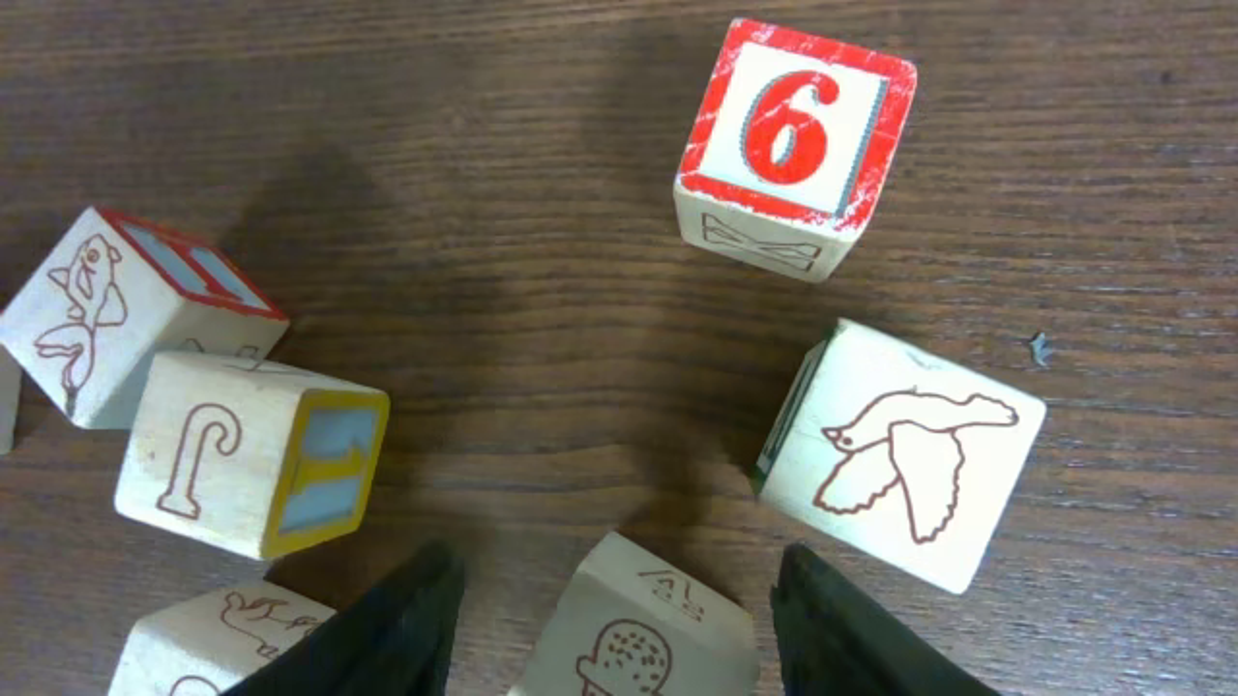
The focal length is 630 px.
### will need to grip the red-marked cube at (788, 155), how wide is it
29 mm

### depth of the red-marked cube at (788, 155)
95 mm

